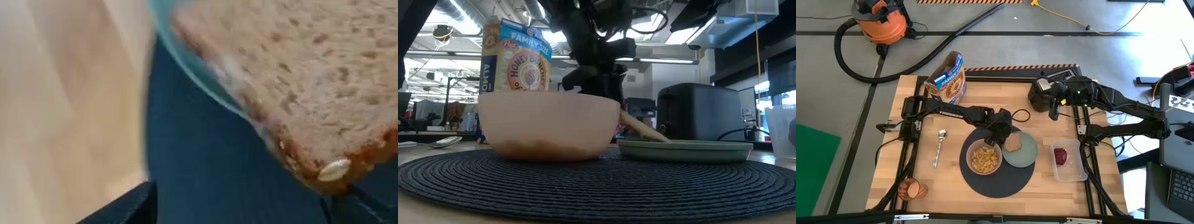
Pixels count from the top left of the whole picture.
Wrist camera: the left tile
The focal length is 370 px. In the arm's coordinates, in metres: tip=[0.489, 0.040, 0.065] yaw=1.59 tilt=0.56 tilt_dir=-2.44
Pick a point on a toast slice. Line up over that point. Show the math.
Toast slice: at (361, 37)
Where the gripper would land: (280, 182)
Offset right in the image ~ 0.036 m
Offset up in the image ~ 0.047 m
Image right, in the arm's axes = (cos(yaw), sin(yaw)) = (cos(1.59), sin(1.59)) = (-0.019, 1.000)
Image up, in the arm's axes = (-sin(yaw), cos(yaw)) = (-1.000, -0.019)
Move = offset right * image right + offset up * image up = 0.036 * (-0.019, 1.000) + 0.047 * (-1.000, -0.019) = (-0.048, 0.035) m
Target = tip + move = (0.489, 0.040) + (-0.048, 0.035) = (0.441, 0.075) m
Distance to move = sqrt((-0.048)**2 + 0.035**2) = 0.059 m
Lined up before the move (within 0.02 m)? 0.059 >= 0.02, so no
